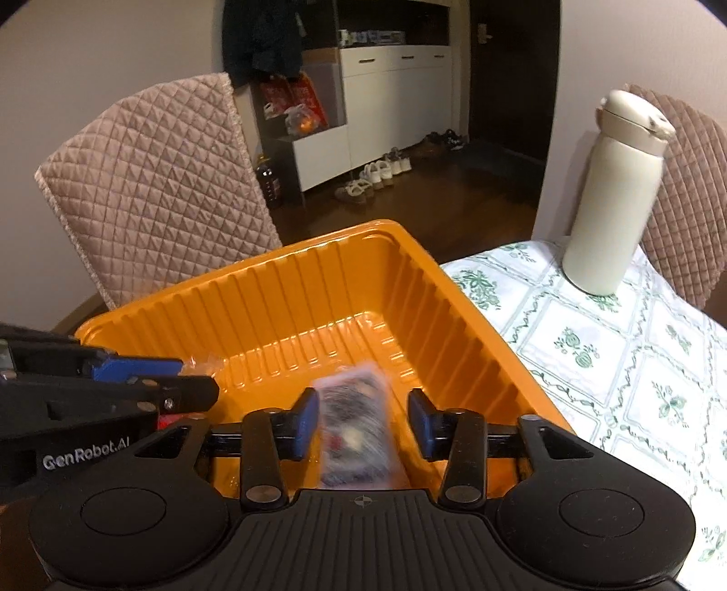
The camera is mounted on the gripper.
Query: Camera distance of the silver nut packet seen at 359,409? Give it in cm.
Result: The distance between the lens and the silver nut packet seen at 359,409 is 18.9 centimeters.
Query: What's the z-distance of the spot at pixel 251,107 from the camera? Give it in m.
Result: Seen from the camera, the spot at pixel 251,107 lies at a depth of 1.668 meters.
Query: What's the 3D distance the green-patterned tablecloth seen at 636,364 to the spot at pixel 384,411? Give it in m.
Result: A straight line from the green-patterned tablecloth seen at 636,364 to the spot at pixel 384,411 would be 0.214 meters long.
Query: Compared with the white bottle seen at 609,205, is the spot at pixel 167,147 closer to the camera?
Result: no
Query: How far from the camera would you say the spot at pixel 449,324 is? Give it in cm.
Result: The spot at pixel 449,324 sits 19.2 centimeters from the camera.
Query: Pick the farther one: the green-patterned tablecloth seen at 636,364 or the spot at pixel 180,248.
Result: Of the green-patterned tablecloth seen at 636,364 and the spot at pixel 180,248, the more remote from the camera is the spot at pixel 180,248.
